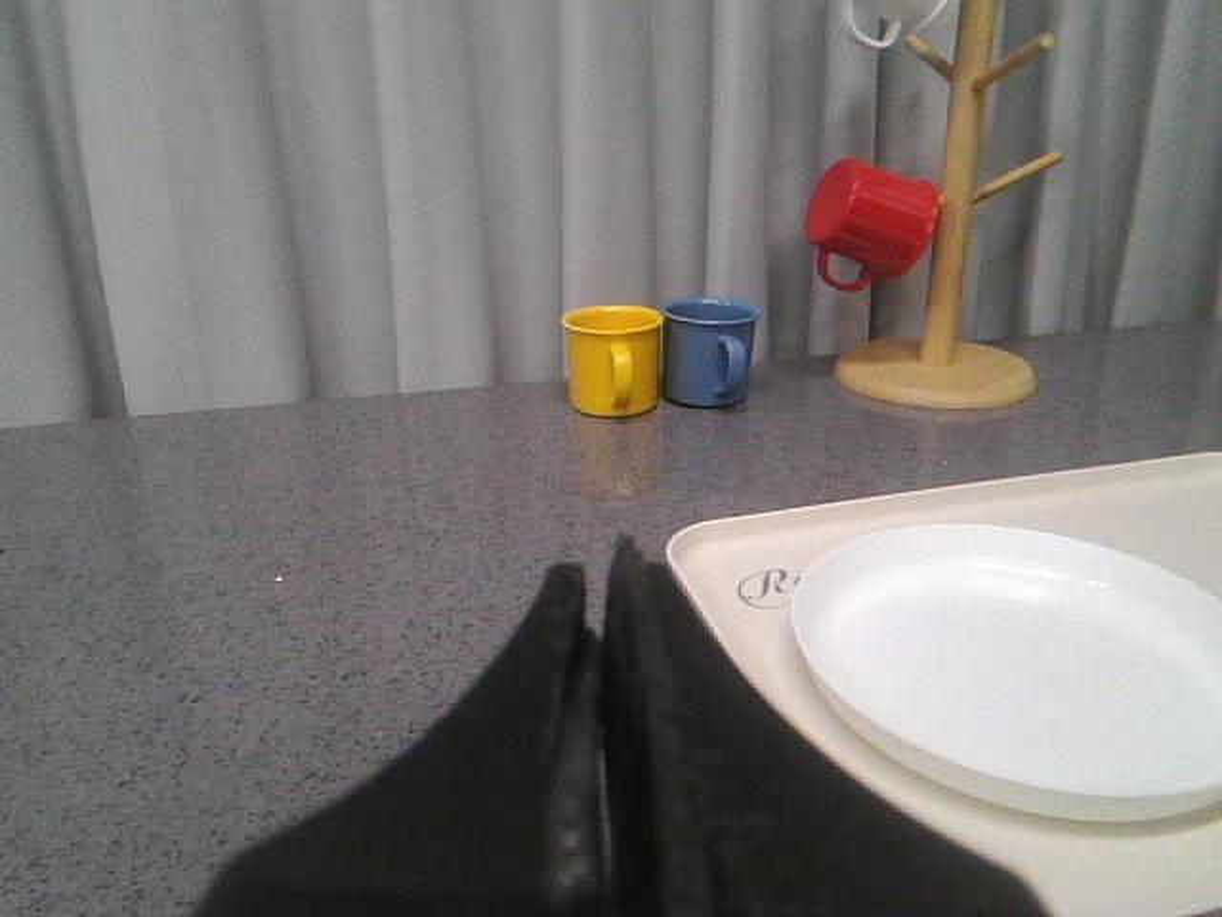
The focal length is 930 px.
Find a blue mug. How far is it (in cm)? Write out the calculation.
Location: (711, 333)
Edges: (663, 352), (751, 352)
Size in the image = 751 - 663 = 88 px
True size ~ 6.9 cm
Depth = focal length * true size / size in the image = 930 * 6.9 / 88 = 72.9 cm
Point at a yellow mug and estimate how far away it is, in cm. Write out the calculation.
Location: (613, 339)
Edges: (569, 360), (659, 360)
Size in the image = 659 - 569 = 90 px
True size ~ 6.7 cm
Depth = focal length * true size / size in the image = 930 * 6.7 / 90 = 69.2 cm
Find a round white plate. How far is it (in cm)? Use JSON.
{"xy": [1037, 669], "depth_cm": 39.2}
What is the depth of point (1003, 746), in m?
0.349
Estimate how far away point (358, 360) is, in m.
0.755
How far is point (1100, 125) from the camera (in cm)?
83.5
